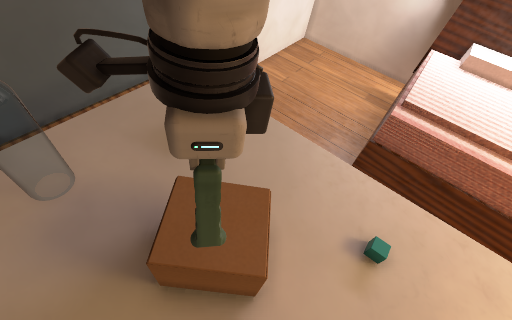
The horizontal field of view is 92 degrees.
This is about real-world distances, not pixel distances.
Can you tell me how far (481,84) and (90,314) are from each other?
226.7 cm

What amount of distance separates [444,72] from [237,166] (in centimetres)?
182.8

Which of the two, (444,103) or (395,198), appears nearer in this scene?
(395,198)

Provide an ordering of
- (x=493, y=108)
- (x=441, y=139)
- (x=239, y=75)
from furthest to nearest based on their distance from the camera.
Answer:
(x=493, y=108), (x=441, y=139), (x=239, y=75)

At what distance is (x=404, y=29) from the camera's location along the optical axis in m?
2.37

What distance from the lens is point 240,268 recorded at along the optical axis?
0.30m

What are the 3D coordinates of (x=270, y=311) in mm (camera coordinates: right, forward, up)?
(22, 381, -234)

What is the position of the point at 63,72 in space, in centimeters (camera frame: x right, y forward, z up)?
(-12.6, 16.1, 5.7)

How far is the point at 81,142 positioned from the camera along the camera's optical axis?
529mm

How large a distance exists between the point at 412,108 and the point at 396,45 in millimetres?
1504

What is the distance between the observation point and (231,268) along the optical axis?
0.30 meters

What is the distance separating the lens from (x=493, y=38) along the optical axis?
5.738ft

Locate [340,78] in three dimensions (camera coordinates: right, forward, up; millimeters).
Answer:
(862, 2518, 831)

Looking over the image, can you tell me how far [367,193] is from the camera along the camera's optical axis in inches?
21.79

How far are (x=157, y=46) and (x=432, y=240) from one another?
59.6 centimetres

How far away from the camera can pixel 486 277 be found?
0.47 m

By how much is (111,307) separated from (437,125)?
62.62 inches

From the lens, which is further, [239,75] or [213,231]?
[213,231]

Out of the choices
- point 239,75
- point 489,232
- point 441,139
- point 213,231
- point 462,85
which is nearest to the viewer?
point 239,75

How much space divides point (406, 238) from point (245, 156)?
374mm

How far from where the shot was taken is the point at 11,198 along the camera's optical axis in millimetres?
433

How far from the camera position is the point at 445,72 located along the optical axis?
1.67 metres

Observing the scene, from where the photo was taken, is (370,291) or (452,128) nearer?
(370,291)
